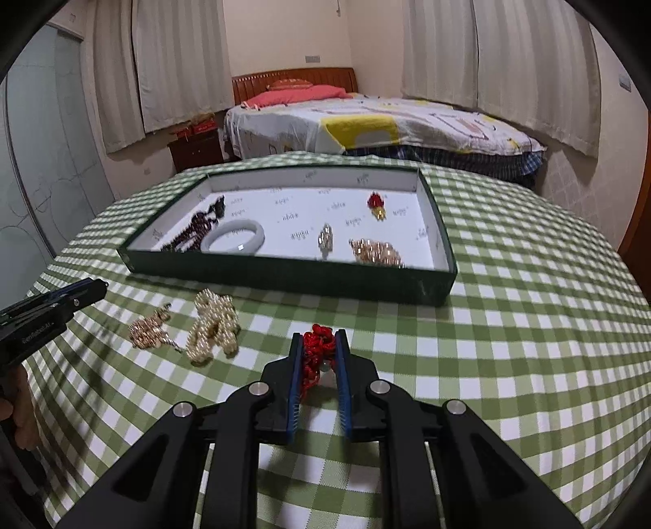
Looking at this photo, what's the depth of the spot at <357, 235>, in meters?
approx. 0.244 m
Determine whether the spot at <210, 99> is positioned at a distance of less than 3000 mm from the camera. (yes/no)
yes
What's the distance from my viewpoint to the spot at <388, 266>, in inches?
approx. 6.1 in
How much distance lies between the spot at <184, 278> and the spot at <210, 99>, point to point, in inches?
approx. 97.3 in
